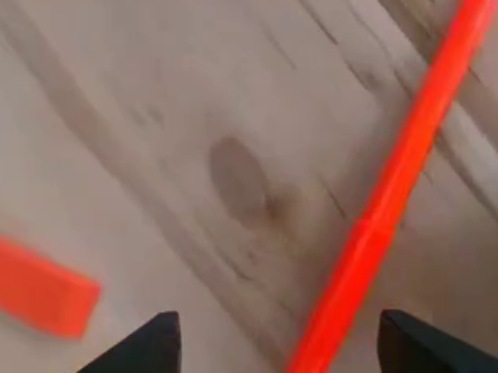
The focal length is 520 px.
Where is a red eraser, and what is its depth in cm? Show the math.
Pixel: (7, 274)
Edge pixels: (12, 315), (40, 256)
Size in the image = √((40 - 12)² + (315 - 256)²) = 65 px
Physical size ≈ 2.3 cm
Depth = focal length · physical size / size in the image = 520 · 2.3 / 65 = 18.4 cm
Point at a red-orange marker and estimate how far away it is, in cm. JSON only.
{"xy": [372, 233], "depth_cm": 15.2}
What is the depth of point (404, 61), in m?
0.149
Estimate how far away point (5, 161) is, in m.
0.172
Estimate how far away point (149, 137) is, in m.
0.162
